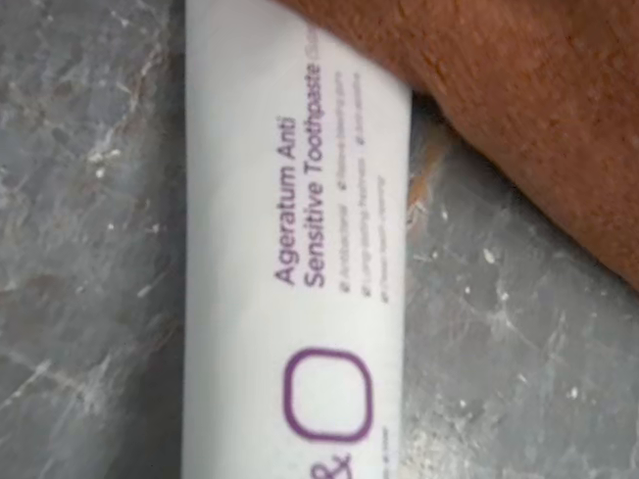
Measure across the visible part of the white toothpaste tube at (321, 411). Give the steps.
True size: about 2.9 cm
Endpoints: (184, 410), (399, 413)
Size in pixels = sqrt((399 - 184)^2 + (413 - 410)^2) = 215 px
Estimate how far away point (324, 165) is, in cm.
9.9
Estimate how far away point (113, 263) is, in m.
0.11
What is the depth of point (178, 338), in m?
0.11
